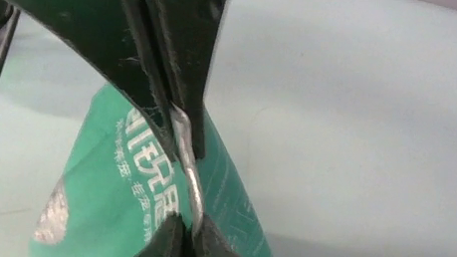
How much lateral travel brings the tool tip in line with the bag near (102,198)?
Left 4.3 centimetres

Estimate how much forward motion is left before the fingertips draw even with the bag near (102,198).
4.4 centimetres

